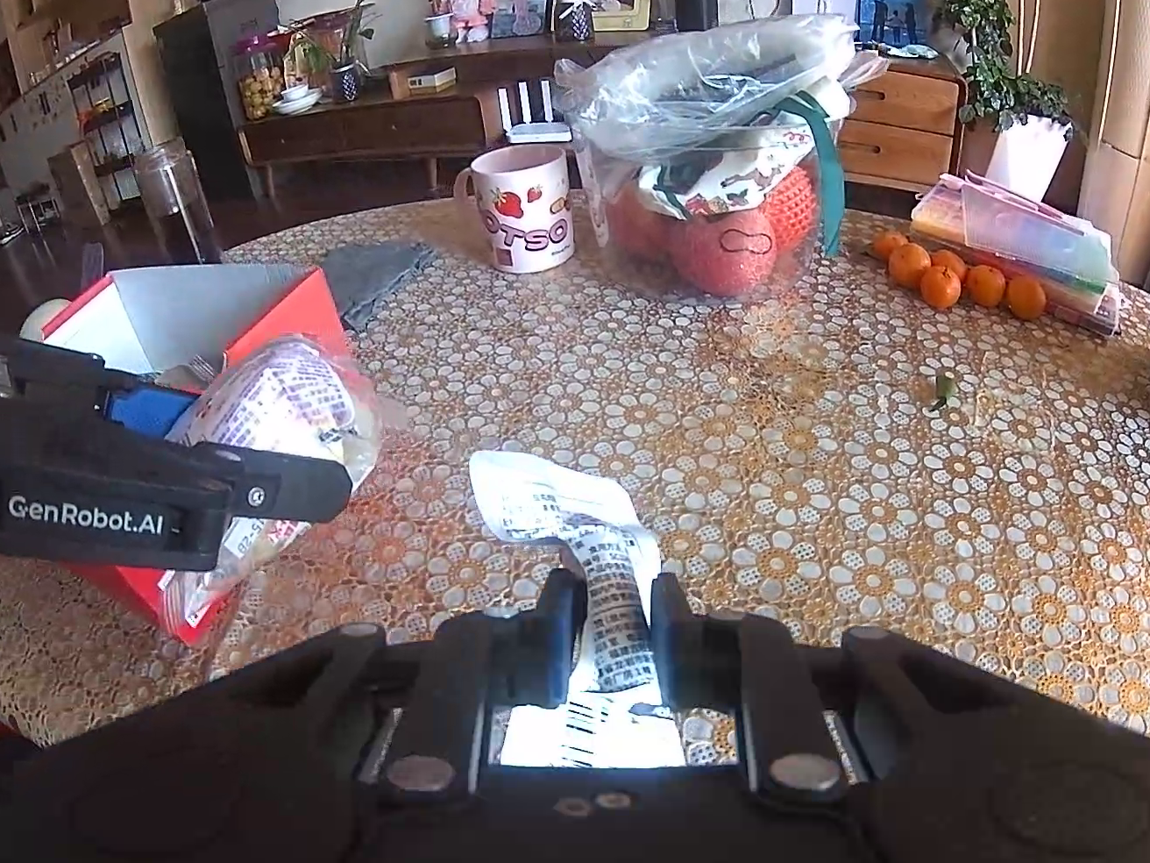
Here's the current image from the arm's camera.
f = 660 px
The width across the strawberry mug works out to 7.8 cm.
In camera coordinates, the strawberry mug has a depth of 49.8 cm.
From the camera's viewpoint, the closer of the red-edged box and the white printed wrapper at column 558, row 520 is the white printed wrapper.
